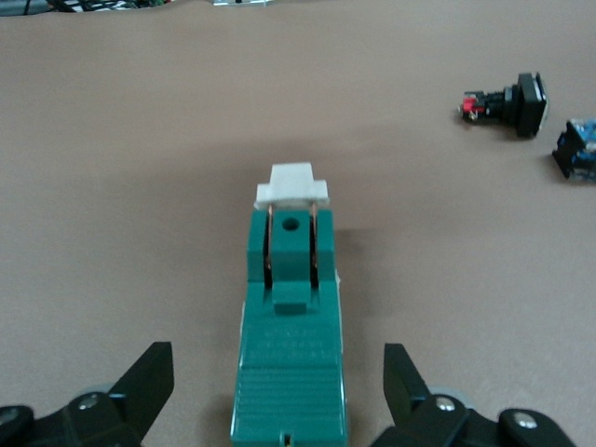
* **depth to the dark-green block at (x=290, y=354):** 5.8 in
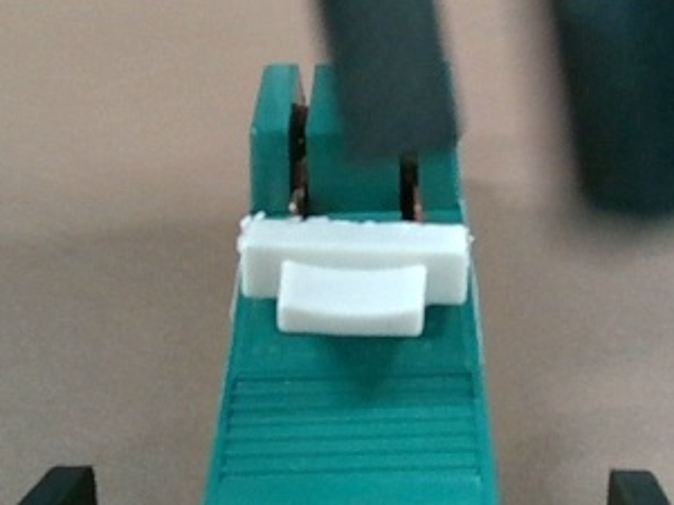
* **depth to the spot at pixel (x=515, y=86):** 10.4 in
